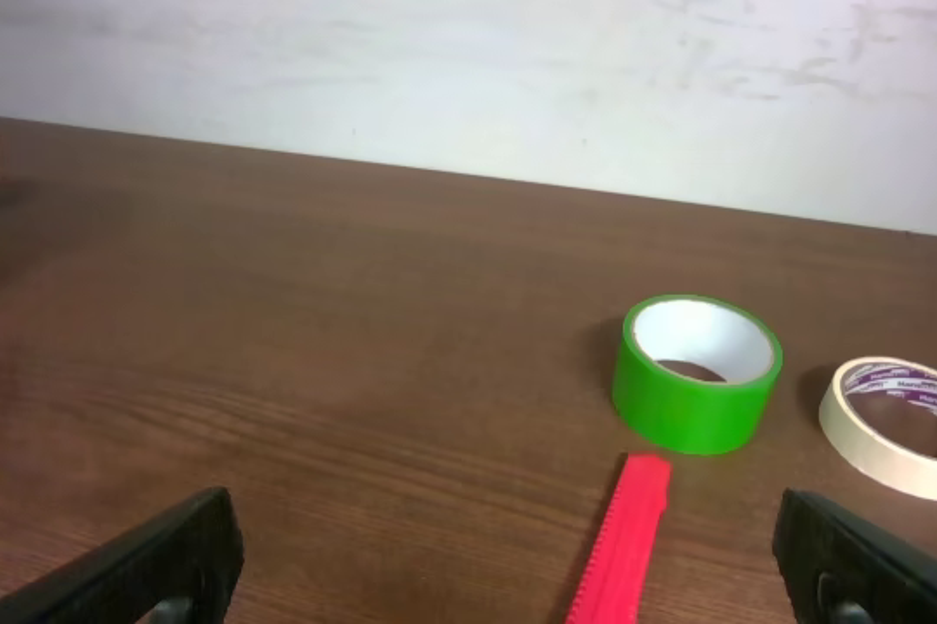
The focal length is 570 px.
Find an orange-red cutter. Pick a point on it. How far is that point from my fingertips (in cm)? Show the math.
Where the fingertips would meet: pixel (511, 516), depth: about 9.5 cm
Orange-red cutter: pixel (623, 538), depth: about 26.5 cm
Ahead = object depth - fingertip depth = 26.5 - 9.5 = 17.0 cm
Right of the fingertips: about 5.3 cm
Down from the fingertips: about 7.3 cm
Total distance = sqrt(ahead^2 + right^2 + down^2) = sqrt(17.0^2 + 5.3^2 + 7.3^2) = 19.2 cm
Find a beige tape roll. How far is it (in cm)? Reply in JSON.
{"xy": [917, 427], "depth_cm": 34.2}
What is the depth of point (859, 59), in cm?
49.6
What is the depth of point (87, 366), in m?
0.360
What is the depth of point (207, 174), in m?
0.624
